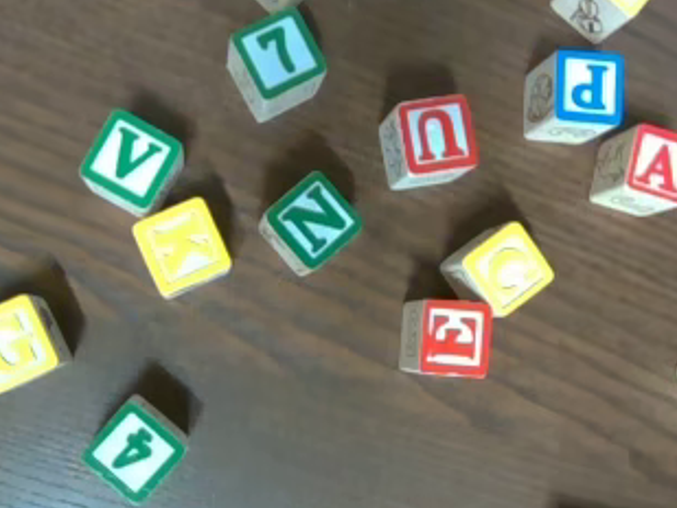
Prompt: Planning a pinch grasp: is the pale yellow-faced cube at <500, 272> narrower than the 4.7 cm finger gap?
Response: yes

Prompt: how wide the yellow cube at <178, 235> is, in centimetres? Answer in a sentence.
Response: A grasp on the yellow cube at <178, 235> requires a jaw opening of about 3.0 cm.

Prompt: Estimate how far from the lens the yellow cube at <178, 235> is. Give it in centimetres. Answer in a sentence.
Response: The yellow cube at <178, 235> lies at roughly 27.5 cm from the camera.

